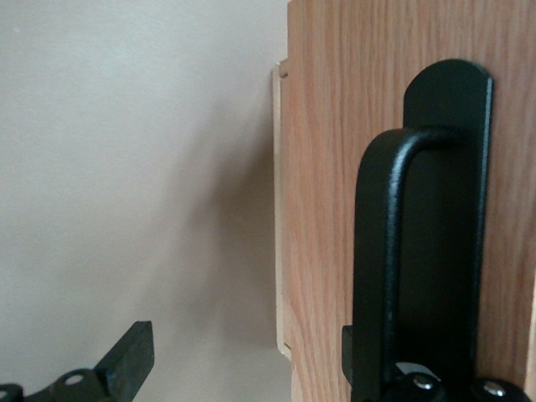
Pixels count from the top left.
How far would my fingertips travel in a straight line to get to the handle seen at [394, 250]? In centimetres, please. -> 9.2
